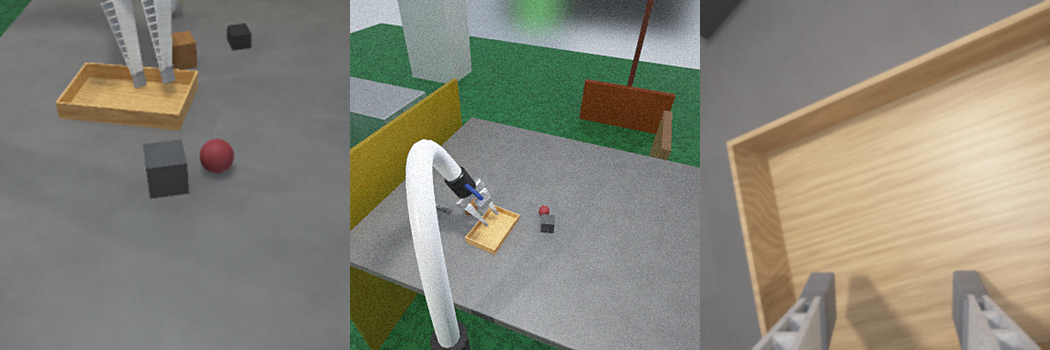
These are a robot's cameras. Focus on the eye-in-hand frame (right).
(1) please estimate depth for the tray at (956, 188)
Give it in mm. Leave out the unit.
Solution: 145
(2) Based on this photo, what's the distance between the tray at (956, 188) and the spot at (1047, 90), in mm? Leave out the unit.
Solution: 49
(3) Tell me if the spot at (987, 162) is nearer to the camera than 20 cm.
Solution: Yes.
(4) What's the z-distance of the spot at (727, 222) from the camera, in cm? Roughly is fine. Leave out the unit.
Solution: 19
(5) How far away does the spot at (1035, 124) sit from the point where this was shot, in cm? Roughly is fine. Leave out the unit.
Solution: 13
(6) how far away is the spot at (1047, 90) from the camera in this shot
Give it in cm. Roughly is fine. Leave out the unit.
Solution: 13
